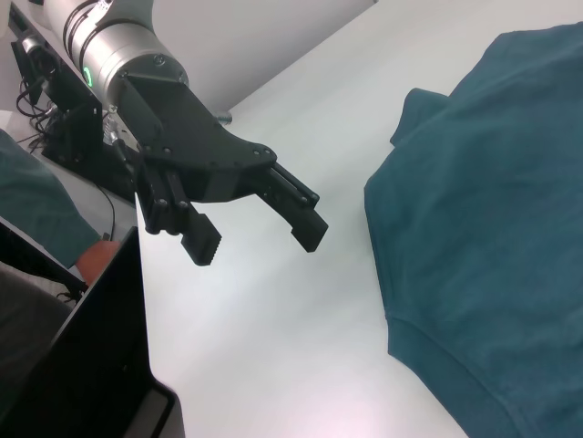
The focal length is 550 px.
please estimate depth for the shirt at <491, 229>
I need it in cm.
36.6 cm.

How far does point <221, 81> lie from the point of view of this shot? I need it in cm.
77.4 cm.

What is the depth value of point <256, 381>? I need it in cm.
38.8 cm.

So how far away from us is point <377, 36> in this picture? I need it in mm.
671 mm.

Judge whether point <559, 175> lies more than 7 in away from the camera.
Yes.

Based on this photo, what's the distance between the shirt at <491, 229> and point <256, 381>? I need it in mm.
191 mm.

